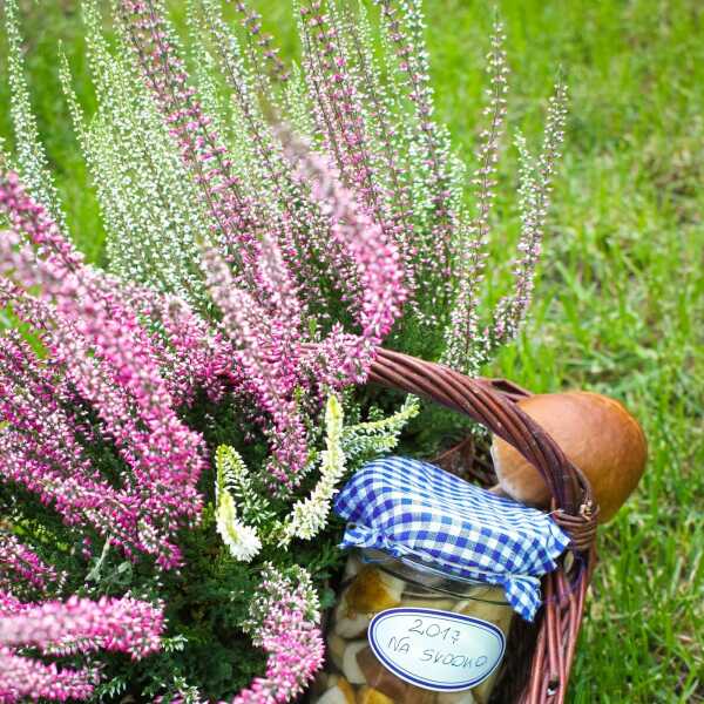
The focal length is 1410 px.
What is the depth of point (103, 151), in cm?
68.0
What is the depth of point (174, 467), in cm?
54.7
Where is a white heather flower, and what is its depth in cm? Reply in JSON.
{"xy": [327, 481], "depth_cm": 55.0}
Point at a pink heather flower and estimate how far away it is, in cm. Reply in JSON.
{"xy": [265, 356], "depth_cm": 59.1}
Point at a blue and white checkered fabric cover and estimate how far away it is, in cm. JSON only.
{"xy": [449, 528], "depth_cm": 60.8}
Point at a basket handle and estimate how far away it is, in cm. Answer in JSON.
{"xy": [502, 425], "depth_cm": 62.2}
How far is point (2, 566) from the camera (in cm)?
58.7
